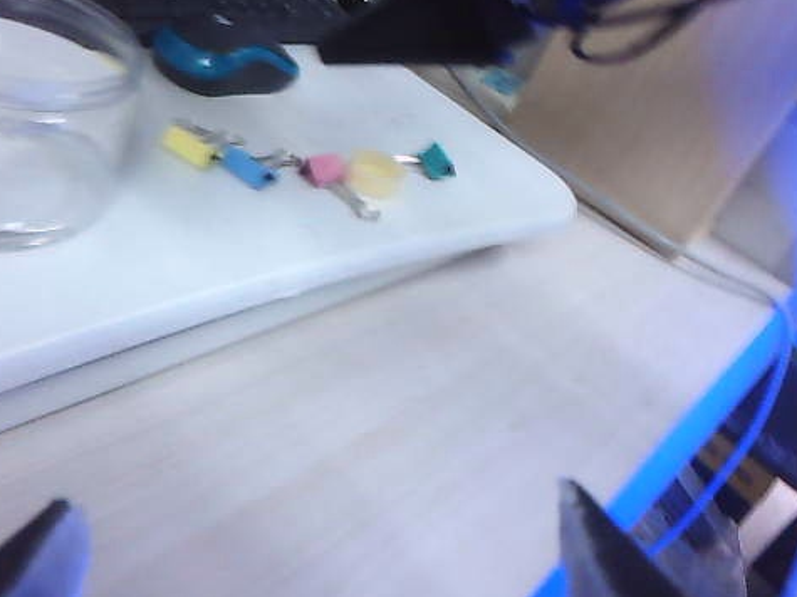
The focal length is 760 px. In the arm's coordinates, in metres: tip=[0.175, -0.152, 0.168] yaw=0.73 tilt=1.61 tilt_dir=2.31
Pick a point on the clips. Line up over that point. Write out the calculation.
Clips: pixel (188, 148)
Spot straight below the gripper: below the image
Gap right in the image ≈ -0.064 m
Gap up in the image ≈ 0.279 m
Image right, in the arm's axes = (cos(yaw), sin(yaw)) = (cos(0.73), sin(0.73)) = (0.745, 0.667)
Image up, in the arm's axes = (-sin(yaw), cos(yaw)) = (-0.667, 0.745)
Move = gap right · image right + gap up · image up = -0.064 · (0.745, 0.667) + 0.279 · (-0.667, 0.745) = (-0.234, 0.165) m
New position = tip + move = (0.175, -0.152) + (-0.234, 0.165) = (-0.059, 0.013) m
Distance to move = √((-0.234)² + 0.165²) = 0.286 m
Already lined up (within 0.02 m)? 0.286 ≥ 0.02, so no
